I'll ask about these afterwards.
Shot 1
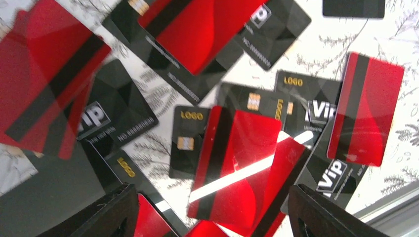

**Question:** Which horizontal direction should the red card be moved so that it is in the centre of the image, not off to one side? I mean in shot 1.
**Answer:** Left

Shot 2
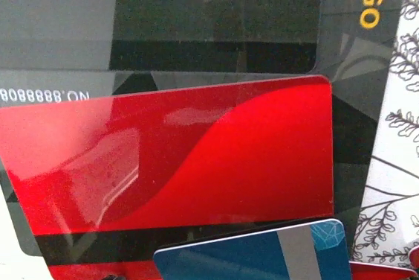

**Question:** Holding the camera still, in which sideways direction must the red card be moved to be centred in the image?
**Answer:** Right

